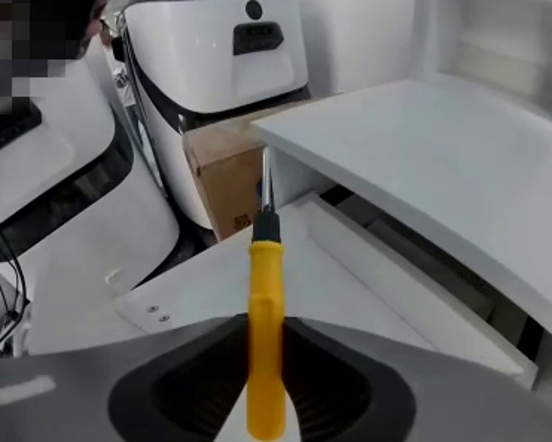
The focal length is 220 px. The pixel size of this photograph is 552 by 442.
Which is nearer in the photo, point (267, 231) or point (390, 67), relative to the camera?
point (267, 231)

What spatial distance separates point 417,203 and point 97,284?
0.728 meters

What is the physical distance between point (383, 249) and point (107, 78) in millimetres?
794

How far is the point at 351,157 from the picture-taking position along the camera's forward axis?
0.172 metres

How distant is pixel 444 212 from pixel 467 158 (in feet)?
0.291

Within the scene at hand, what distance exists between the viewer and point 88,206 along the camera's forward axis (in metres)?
0.451

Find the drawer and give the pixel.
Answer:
(194, 289)

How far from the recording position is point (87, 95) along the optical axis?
15.28 inches

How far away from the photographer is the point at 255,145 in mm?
372

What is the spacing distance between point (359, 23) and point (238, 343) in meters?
0.853

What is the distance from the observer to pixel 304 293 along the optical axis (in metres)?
0.291

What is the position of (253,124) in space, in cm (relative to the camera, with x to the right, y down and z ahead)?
(-2.4, -10.6, 23.2)

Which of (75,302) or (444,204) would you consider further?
(75,302)

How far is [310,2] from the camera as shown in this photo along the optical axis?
617 mm

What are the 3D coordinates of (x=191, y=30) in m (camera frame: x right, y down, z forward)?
(-0.192, -0.436, 0.398)

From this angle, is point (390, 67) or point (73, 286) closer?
point (73, 286)

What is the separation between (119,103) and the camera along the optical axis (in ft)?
1.797

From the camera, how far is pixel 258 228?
124 mm
